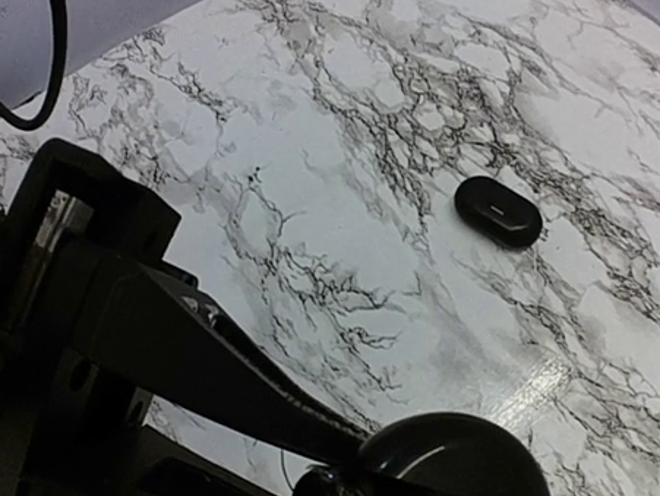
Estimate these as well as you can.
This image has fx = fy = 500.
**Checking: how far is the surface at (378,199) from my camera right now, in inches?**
approx. 14.5in

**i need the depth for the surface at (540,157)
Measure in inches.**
approx. 14.9in

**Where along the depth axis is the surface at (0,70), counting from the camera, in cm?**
approx. 46.5cm

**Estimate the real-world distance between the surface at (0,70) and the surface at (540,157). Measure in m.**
approx. 0.563m

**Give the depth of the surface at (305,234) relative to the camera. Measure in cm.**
approx. 35.8cm

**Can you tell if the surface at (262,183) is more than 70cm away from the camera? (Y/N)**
N

